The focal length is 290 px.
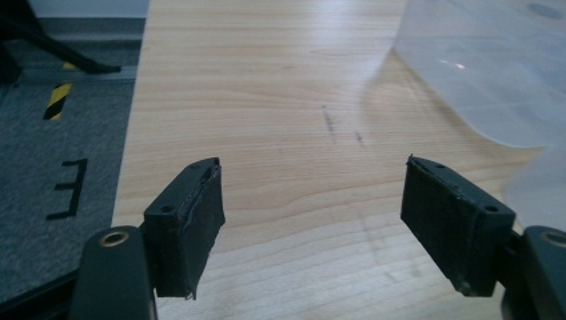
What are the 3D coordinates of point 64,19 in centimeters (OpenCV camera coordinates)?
(-96.1, -62.1, 126.4)

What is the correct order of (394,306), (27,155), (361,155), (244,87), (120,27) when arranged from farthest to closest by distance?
(120,27) → (27,155) → (244,87) → (361,155) → (394,306)

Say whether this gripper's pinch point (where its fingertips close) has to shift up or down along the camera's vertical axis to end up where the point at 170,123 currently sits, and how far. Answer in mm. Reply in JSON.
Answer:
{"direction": "up", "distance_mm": 36}

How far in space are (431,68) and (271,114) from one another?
17.1 centimetres

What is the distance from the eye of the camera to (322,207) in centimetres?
18.9

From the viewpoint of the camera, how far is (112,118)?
1052 mm

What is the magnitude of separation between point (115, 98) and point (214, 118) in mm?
1090

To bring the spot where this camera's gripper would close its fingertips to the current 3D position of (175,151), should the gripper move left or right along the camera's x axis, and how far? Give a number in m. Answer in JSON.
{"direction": "left", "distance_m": 0.086}

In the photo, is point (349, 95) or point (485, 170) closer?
point (485, 170)

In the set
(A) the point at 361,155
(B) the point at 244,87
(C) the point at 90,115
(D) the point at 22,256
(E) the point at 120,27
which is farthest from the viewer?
(E) the point at 120,27

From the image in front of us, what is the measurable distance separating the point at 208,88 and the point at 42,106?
1.170 m

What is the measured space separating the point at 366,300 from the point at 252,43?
25.2 cm

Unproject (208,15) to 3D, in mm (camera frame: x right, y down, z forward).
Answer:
(-83, -163, 323)

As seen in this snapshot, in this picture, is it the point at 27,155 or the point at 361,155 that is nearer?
the point at 361,155

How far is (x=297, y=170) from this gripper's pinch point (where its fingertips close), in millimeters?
92

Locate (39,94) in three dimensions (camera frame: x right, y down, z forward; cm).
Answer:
(-92.9, -25.3, 109.5)

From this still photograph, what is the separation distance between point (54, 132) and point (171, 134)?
1054mm

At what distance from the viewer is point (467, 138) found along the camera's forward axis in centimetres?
24.3

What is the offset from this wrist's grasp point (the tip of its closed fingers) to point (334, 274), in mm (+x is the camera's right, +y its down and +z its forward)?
(20, 57, 51)

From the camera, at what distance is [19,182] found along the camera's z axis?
0.869 metres

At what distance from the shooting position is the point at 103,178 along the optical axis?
90.2 cm

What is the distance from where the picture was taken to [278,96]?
249 mm

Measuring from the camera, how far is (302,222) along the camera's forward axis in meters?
0.182

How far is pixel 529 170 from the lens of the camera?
0.184 meters

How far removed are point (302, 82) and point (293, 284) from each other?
0.576ft

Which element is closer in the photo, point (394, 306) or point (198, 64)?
point (394, 306)

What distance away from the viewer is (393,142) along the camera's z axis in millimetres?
231
